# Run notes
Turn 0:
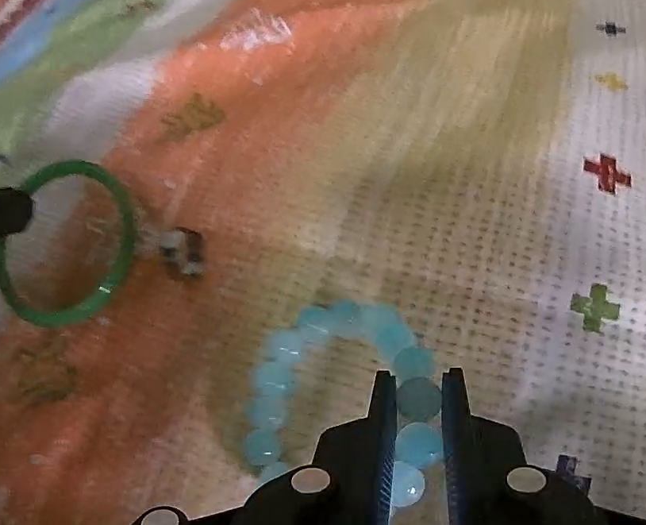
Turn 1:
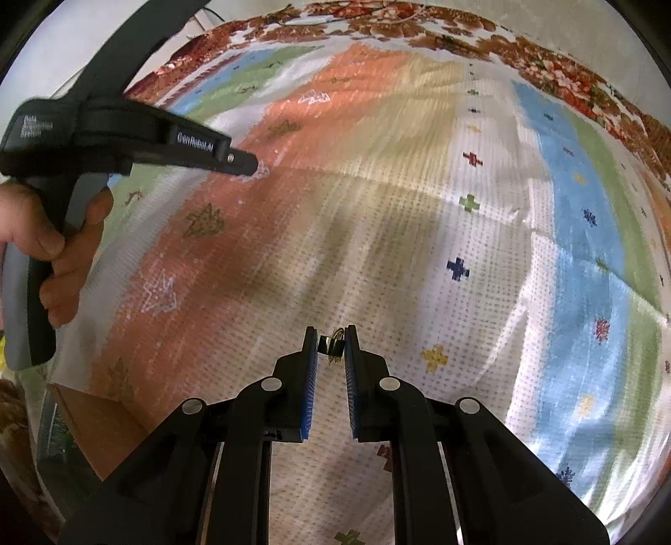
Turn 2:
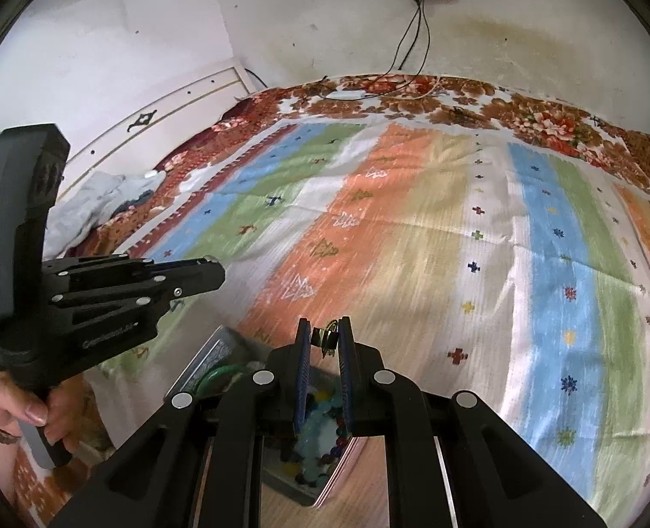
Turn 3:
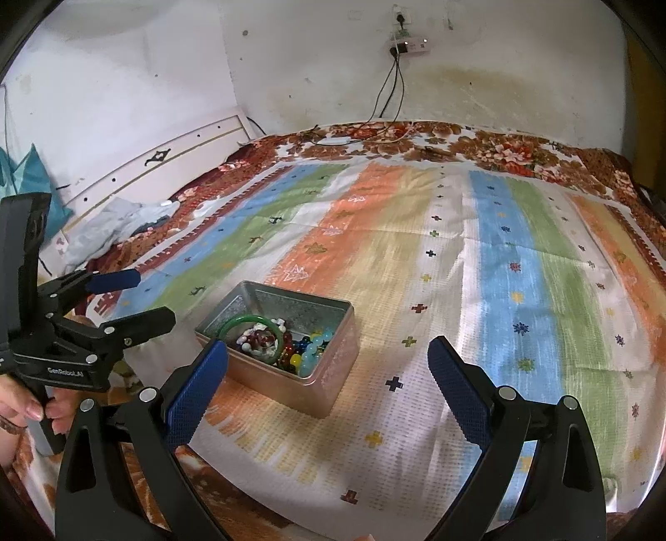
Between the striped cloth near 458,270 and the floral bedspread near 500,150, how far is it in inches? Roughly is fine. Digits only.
29

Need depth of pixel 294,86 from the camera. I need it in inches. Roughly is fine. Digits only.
41

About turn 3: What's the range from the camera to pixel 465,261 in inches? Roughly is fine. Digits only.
14

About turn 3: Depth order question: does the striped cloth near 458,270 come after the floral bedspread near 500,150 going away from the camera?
No

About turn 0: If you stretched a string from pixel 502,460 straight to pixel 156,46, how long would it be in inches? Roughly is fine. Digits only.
12

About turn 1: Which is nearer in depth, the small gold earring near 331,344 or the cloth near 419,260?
small gold earring

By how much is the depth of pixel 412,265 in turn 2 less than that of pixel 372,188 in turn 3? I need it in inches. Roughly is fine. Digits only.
12

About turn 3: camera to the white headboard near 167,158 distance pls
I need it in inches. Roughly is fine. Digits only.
35

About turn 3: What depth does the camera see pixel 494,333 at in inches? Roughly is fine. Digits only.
10

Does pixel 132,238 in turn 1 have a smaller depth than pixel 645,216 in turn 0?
No

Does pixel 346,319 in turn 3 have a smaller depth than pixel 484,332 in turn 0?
No

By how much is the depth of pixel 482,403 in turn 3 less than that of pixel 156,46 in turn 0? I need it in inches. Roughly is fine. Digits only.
8

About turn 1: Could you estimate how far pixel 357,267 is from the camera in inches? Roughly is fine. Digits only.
6

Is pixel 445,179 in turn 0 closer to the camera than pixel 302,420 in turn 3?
Yes

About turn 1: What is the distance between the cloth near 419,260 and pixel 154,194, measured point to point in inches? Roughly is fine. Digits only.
10

